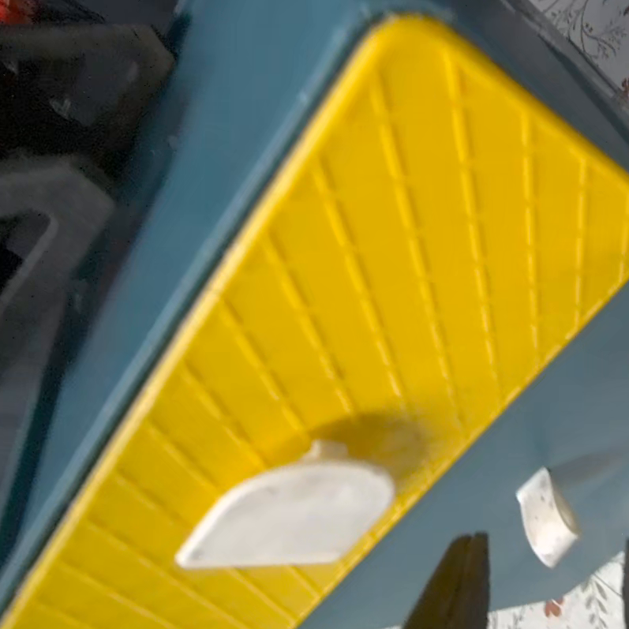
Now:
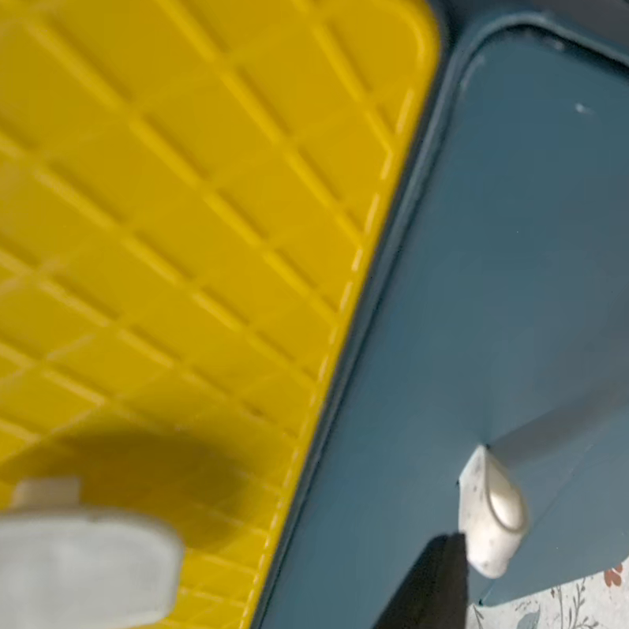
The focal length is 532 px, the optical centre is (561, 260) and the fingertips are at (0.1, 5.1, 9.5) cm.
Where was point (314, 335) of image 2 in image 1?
[521, 374]
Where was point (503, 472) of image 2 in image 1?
[557, 490]
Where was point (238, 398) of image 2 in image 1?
[458, 406]
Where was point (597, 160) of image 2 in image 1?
out of view
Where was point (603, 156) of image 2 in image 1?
out of view
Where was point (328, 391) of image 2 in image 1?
[503, 410]
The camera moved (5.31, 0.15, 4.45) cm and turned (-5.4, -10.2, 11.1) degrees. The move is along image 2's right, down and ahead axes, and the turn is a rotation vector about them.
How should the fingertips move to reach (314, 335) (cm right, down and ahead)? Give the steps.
Match in image 1: (521, 374)
Lens distortion: small
Without the rotation = (521, 374) rotated by (5.4, 10.2, -11.1) degrees = (633, 319)
Disparity in x = 633 - 314 = 319 px
Pixels from centre = 633 - 561 = 72 px
Depth = (focal length * move right - pixels from centre * move ahead) / disparity = (532 * 5.31 - 72 * 4.45) / 319 = (2824.92 - 320.4) / 319 = 2504.52 / 319 = 7.9 cm
Right of the camera = (x - centre x) * depth / focal length = (314 - 561) * 7.9 / 532 = -3.7 cm
Down from the camera = (y - centre y) * depth / focal length = (335 - 260) * 7.9 / 532 = 1.1 cm
Offset = (right, down, depth) - fingertips = (-3.7, 1.1, 7.9) - (0.1, 5.1, 9.5) = (-3.8, -4.0, -1.6) cm
If I closed now, would that point be between the fingertips? no
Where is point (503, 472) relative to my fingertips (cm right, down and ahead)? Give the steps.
Match in image 1: (557, 490)
Lens distortion: small
Without the rotation = (557, 490) rotated by (5.4, 10.2, -11.1) degrees = (690, 425)
Disparity in x = 690 - 503 = 187 px
Pixels from centre = 690 - 561 = 129 px
Depth = (focal length * move right - pixels from centre * move ahead) / disparity = (532 * 5.31 - 129 * 4.45) / 187 = (2824.92 - 574.05) / 187 = 2250.87 / 187 = 12.0 cm
Right of the camera ≈ -1.3 cm
Down from the camera ≈ 4.5 cm
Offset = (right, down, depth) - fingertips = (-1.3, 4.5, 12.0) - (0.1, 5.1, 9.5) = (-1.4, -0.6, 2.5) cm
If I closed now, would that point be between the fingertips? no
